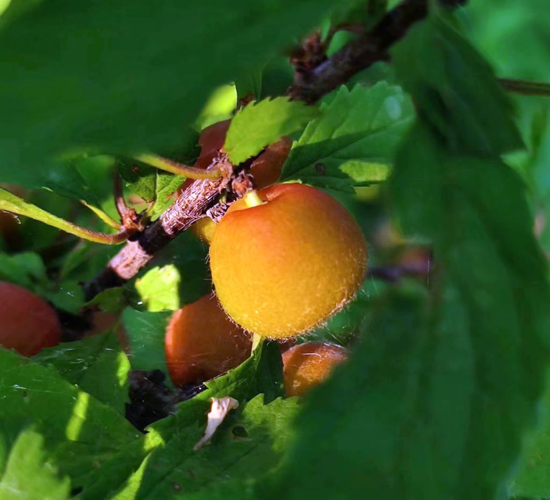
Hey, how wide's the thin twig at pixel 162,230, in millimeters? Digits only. 2
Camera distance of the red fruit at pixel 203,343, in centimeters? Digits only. 10.3
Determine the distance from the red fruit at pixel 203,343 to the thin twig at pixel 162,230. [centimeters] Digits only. 1.3
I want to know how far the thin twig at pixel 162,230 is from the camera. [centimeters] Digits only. 9.7
